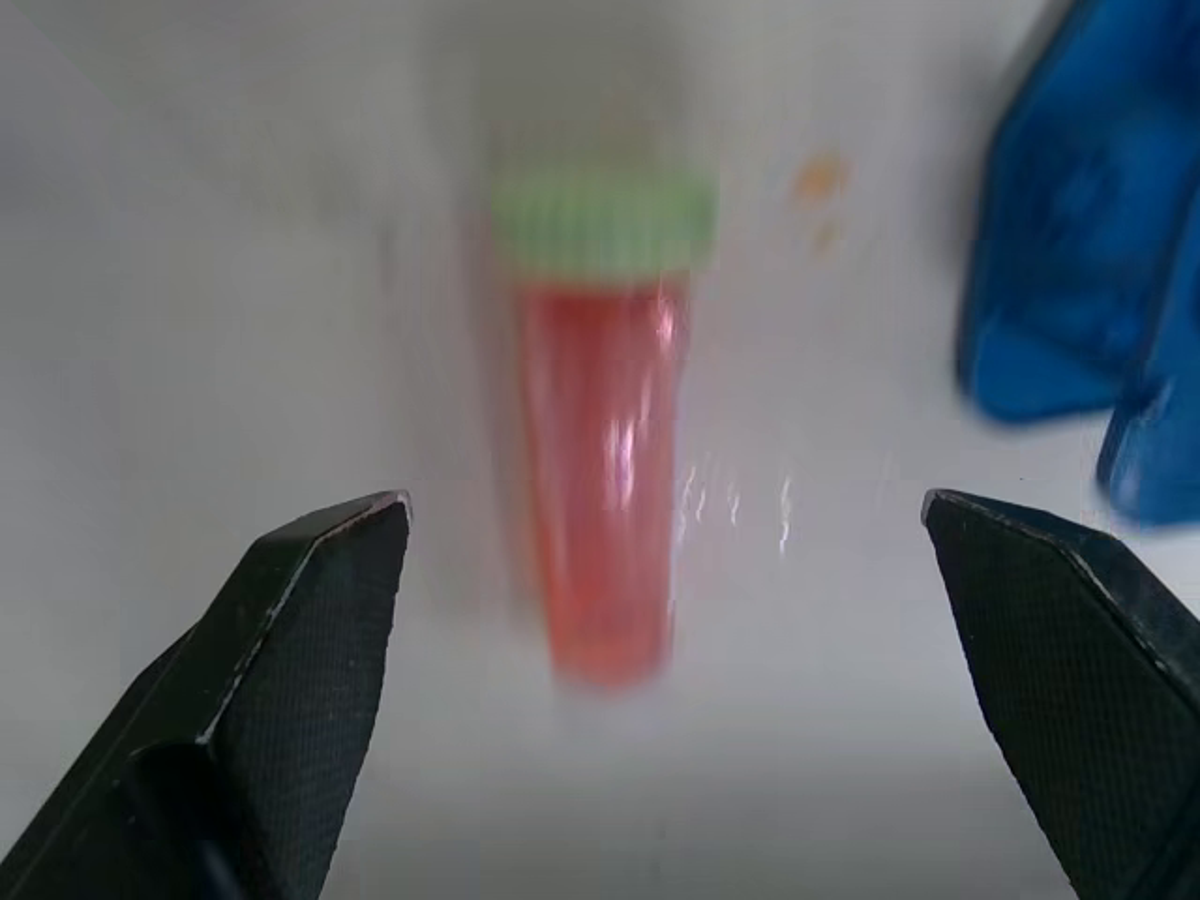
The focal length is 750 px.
**What does the green cap measure lengthwise (inches)? Format: JSON**
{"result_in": 1.5}

**How wide must the gripper open to fit around the green cap (inches)? Format: JSON**
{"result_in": 0.7}

**depth from camera for the green cap
I need it in inches. Format: JSON**
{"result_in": 4.7}

